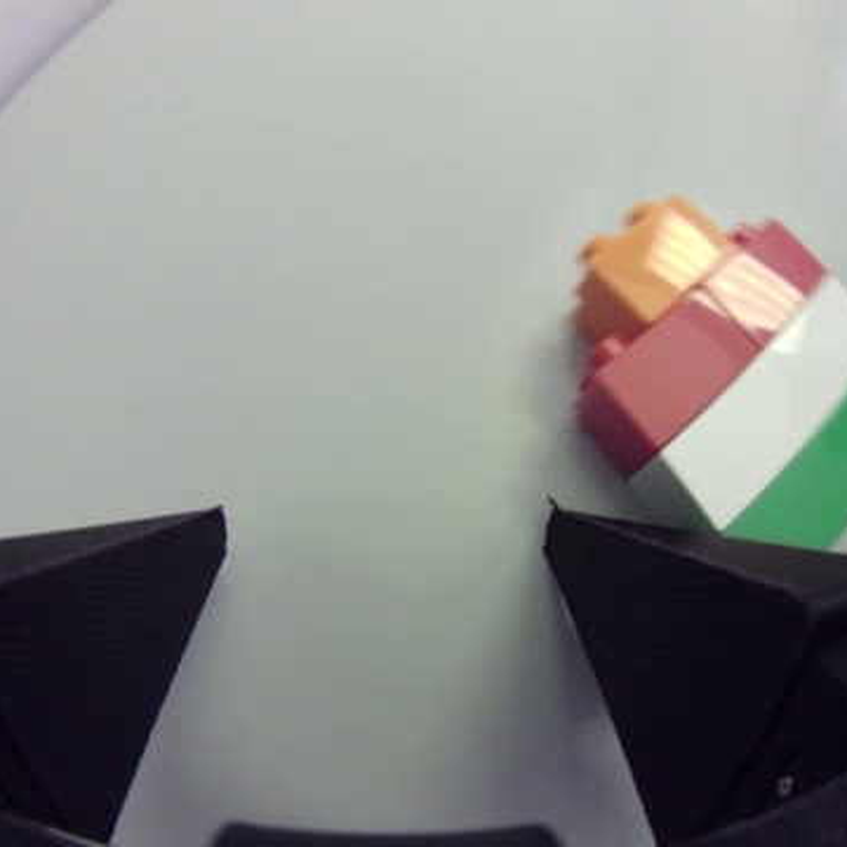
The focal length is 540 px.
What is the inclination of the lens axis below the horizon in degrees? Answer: 72°
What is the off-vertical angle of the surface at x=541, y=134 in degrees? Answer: 90°
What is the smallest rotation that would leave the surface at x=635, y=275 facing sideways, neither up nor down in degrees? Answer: 87°
